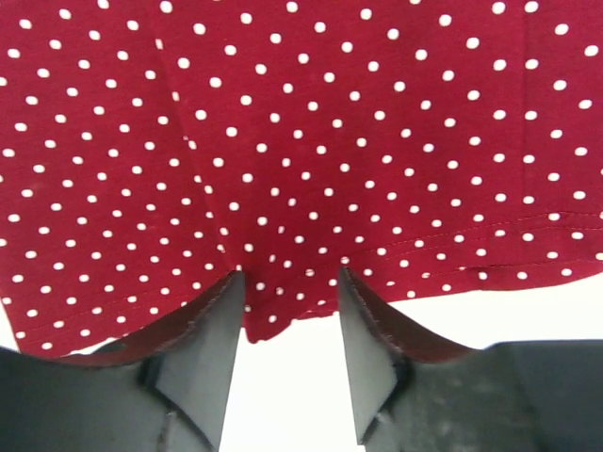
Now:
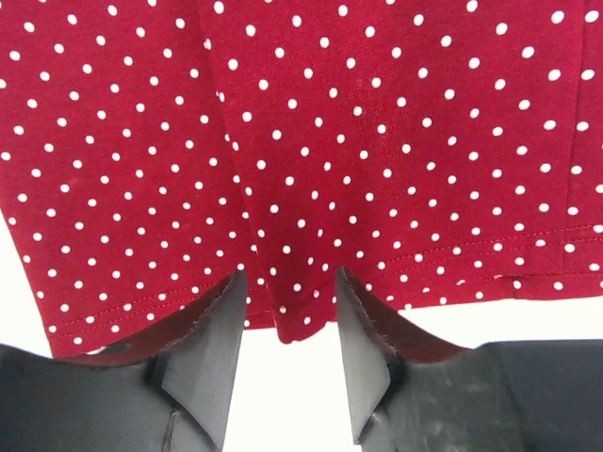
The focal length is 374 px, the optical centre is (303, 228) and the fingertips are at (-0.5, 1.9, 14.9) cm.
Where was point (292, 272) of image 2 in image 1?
[256, 270]
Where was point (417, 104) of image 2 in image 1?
[370, 97]
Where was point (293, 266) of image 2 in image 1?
[256, 265]
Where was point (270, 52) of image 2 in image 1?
[221, 49]
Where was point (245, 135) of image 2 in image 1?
[201, 133]
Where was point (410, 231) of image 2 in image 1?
[371, 225]
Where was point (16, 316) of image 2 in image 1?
out of view
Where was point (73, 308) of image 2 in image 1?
[42, 313]
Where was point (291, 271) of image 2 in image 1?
[255, 269]
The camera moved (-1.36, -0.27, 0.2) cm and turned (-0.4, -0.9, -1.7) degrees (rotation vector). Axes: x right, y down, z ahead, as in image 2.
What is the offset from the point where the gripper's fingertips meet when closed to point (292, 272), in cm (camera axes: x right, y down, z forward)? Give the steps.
In image 1: (256, 270)
Lens distortion: small
Without the rotation = (256, 270) rotated by (0.4, 0.9, 1.7) degrees = (261, 266)
Parallax in x = 261 − 292 = -31 px
Pixels from centre = 261 − 303 = -42 px
Depth = (focal length × move right − pixels from centre × move ahead) / parallax = (374 × (-1.36) − (-42) × 0.2) / (-31) = (-508.64 − (-8.4)) / (-31) = -500.24 / (-31) = 16.1 cm
Right of the camera = (x − centre x) × depth / focal length = (292 − 303) × 16.1 / 374 = -0.5 cm
Down from the camera = (y − centre y) × depth / focal length = (272 − 228) × 16.1 / 374 = 1.9 cm
From the fingertips = (right, down, depth) − fingertips = (-0.5, 1.9, 16.1) − (-0.5, 1.9, 14.9) = (0.0, 0.0, 1.2) cm
Is that point where the fingertips would close? maybe
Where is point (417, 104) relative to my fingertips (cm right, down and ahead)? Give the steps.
In image 1: (370, 97)
Lens distortion: small
Without the rotation = (370, 97) rotated by (0.4, 0.9, 1.7) degrees = (380, 96)
Parallax in x = 380 − 417 = -37 px
Pixels from centre = 380 − 303 = 77 px
Depth = (focal length × move right − pixels from centre × move ahead) / parallax = (374 × (-1.36) − 77 × 0.2) / (-37) = (-508.64 − 15.4) / (-37) = -524.04 / (-37) = 14.2 cm
Right of the camera = (x − centre x) × depth / focal length = (417 − 303) × 14.2 / 374 = 4.3 cm
Down from the camera = (y − centre y) × depth / focal length = (104 − 228) × 14.2 / 374 = -4.7 cm
From the fingertips = (right, down, depth) − fingertips = (4.3, -4.7, 14.2) − (-0.5, 1.9, 14.9) = (4.8, -6.6, -0.7) cm
Is that point where the fingertips would close? no
